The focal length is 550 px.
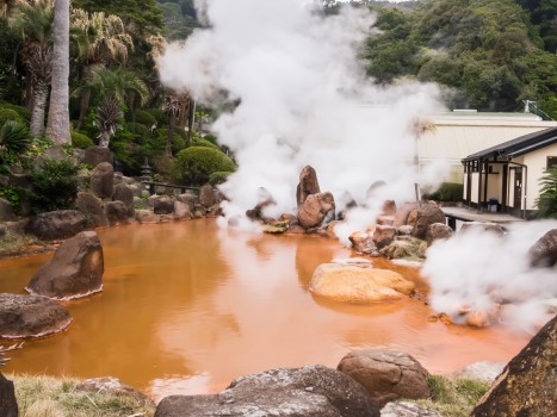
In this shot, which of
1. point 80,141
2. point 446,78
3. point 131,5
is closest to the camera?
point 80,141

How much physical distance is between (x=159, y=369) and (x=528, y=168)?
17253mm

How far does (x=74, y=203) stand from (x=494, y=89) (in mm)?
37604

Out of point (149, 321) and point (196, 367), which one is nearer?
point (196, 367)

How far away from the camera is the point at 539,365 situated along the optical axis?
343 cm

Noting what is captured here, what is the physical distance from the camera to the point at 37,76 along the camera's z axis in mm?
22671

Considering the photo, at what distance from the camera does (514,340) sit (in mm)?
7384

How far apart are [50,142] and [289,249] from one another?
34.1 ft

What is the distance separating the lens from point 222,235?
18.3m

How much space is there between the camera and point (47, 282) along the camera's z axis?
974cm

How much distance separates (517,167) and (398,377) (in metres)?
17.7

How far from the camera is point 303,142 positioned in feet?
83.6

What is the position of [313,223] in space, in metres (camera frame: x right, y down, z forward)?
(1.19, 0.50, 18.78)

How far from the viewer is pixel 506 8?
49299 millimetres

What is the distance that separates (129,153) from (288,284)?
792 inches

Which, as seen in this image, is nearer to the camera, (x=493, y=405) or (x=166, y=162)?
(x=493, y=405)

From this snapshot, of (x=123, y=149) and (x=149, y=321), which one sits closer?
(x=149, y=321)

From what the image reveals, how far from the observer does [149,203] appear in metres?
22.5

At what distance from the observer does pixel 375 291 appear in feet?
31.6

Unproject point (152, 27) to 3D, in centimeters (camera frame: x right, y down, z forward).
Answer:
(-766, -1104, 3430)

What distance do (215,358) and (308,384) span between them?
3.65 meters

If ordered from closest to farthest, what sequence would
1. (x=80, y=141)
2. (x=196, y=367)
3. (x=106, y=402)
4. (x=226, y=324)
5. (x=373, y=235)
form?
(x=106, y=402), (x=196, y=367), (x=226, y=324), (x=373, y=235), (x=80, y=141)

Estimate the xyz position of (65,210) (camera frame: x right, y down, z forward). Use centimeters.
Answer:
(-588, 4, 1590)
